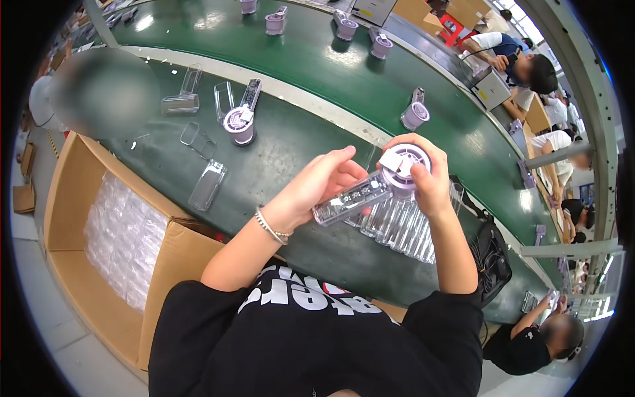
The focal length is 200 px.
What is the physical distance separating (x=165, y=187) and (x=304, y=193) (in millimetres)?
333

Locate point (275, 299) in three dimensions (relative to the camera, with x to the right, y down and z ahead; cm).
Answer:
(-5.7, 12.3, 22.4)

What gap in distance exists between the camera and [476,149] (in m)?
0.516

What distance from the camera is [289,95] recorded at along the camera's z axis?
1.341 feet

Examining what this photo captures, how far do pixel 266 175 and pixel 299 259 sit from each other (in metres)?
0.176

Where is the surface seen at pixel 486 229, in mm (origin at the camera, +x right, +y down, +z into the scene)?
(500, 92, 456)

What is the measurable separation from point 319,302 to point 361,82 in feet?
1.673

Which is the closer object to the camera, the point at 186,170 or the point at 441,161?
the point at 441,161

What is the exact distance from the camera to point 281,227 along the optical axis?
243mm

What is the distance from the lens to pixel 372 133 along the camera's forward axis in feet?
1.435

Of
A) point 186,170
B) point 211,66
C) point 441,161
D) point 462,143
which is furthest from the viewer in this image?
point 462,143

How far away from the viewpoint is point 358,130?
43.0cm

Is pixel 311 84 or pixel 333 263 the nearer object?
pixel 333 263

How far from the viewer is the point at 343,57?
1.539ft

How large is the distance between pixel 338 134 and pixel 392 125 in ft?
0.488

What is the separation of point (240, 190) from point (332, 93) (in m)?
0.309

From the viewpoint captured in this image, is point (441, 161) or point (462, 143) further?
point (462, 143)

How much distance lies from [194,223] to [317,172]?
0.305m

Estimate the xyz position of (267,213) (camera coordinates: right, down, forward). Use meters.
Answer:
(-0.064, 0.017, 0.235)

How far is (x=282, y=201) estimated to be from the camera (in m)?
0.231

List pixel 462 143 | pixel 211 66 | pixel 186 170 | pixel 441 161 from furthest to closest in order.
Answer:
1. pixel 462 143
2. pixel 211 66
3. pixel 186 170
4. pixel 441 161

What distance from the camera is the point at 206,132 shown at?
365mm

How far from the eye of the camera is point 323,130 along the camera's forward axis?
0.412 m
